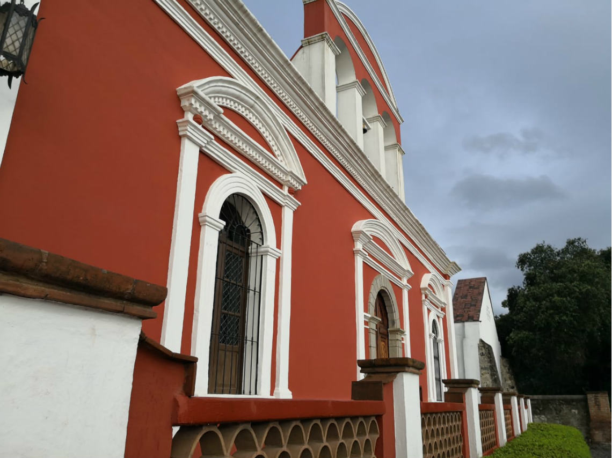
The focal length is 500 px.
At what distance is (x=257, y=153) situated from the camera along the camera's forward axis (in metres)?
5.09

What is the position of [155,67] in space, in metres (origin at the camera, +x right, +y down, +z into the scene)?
(-1.23, -1.32, 4.07)

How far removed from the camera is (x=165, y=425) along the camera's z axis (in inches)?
60.6

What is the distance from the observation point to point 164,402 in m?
1.55

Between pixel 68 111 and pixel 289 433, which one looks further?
pixel 68 111

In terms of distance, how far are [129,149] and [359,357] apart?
4.46 m

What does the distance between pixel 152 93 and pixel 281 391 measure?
300 cm

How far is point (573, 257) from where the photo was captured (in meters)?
20.7

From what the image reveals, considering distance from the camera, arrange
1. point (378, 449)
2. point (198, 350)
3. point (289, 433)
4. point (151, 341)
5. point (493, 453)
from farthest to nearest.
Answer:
point (493, 453)
point (198, 350)
point (378, 449)
point (289, 433)
point (151, 341)

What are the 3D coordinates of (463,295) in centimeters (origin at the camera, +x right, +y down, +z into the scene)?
(642, 270, 2031)

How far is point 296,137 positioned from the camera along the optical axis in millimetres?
6055

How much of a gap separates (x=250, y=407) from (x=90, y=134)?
2.37 m

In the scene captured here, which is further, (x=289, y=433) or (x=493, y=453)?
(x=493, y=453)

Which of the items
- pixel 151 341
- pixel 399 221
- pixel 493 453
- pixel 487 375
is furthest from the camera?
pixel 487 375

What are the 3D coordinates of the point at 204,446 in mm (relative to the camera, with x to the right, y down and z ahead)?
(-360, 770, 1762)

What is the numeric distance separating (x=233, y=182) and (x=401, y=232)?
5777 mm

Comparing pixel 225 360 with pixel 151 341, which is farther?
pixel 225 360

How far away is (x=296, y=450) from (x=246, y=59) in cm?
417

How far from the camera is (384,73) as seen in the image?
10.4 metres

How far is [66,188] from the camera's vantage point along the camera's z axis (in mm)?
3152

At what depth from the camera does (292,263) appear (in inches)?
217

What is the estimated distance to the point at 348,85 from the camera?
27.8ft

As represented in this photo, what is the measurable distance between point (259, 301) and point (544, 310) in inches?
653
